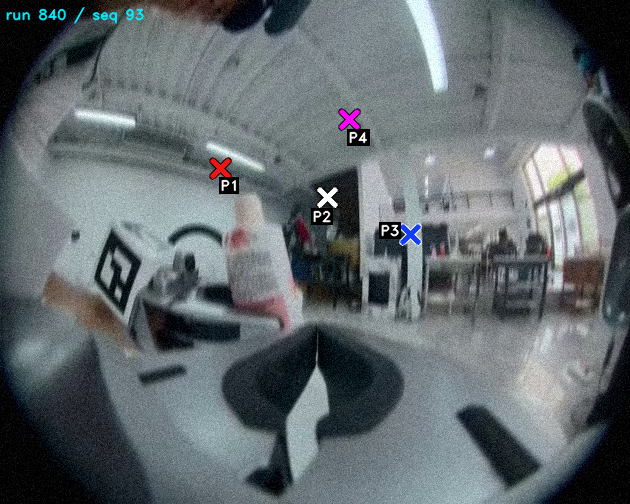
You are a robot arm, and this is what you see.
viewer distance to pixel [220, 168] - 313 cm.
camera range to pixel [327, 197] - 417 cm.
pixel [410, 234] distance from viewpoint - 204 cm.
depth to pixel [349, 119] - 190 cm.
